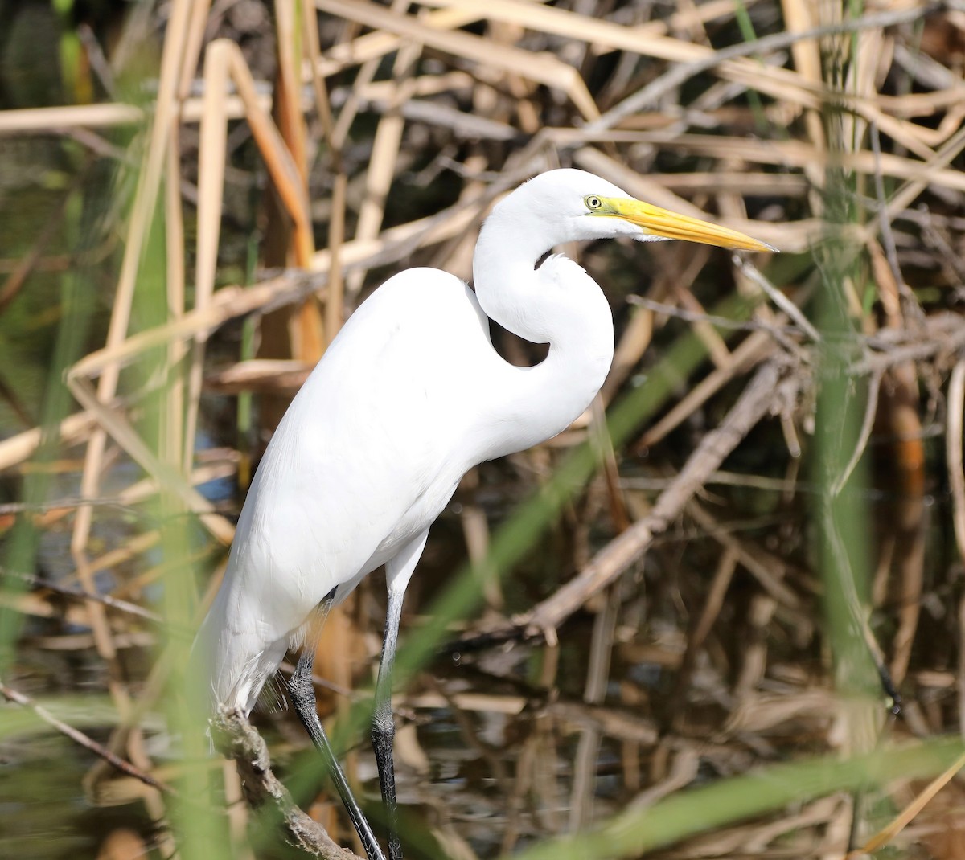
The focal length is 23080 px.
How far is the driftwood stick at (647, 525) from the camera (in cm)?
1486.0
